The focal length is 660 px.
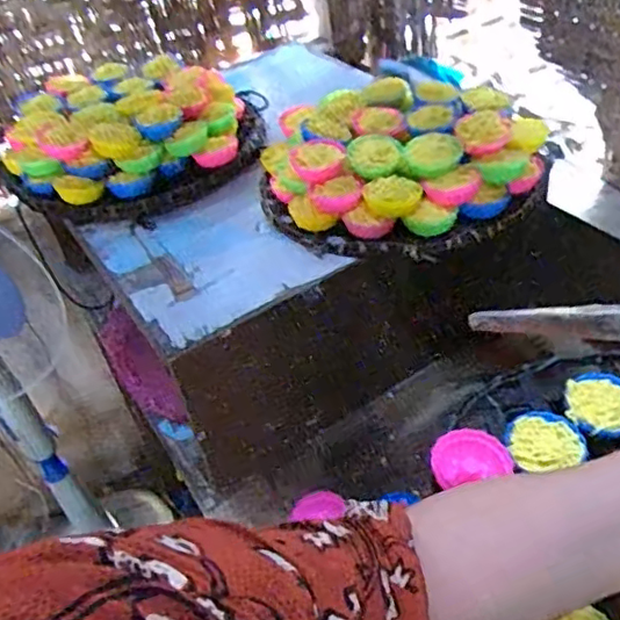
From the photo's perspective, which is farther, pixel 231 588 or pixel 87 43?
pixel 87 43

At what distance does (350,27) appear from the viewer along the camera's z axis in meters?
1.404

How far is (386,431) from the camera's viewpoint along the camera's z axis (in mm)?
863

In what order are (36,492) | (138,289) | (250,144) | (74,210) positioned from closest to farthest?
(138,289) < (74,210) < (250,144) < (36,492)

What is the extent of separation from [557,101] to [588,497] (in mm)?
1019

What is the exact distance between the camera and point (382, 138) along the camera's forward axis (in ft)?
2.436

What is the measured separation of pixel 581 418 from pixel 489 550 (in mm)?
217

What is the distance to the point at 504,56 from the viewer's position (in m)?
1.400

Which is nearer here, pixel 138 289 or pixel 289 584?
pixel 289 584

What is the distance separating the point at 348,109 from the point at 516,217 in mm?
245

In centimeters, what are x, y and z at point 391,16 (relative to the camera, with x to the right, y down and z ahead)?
(16.6, -59.6, 133.6)

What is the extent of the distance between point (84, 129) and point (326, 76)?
45.6 cm

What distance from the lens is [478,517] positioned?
1.223 feet

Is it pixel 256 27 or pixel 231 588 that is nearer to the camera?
pixel 231 588

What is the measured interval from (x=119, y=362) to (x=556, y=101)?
893mm

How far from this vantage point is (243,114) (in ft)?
3.132

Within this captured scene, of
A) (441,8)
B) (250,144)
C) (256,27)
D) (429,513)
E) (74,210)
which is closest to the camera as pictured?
(429,513)

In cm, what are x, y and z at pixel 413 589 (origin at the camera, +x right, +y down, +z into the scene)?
(5.3, 14.3, 33.8)

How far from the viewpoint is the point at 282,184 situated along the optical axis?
78.6 cm

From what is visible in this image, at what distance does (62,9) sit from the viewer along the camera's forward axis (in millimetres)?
1200

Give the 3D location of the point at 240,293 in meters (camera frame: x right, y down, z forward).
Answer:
(-0.073, -0.018, 0.698)

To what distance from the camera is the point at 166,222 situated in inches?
32.09

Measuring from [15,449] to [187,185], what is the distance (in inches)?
20.49
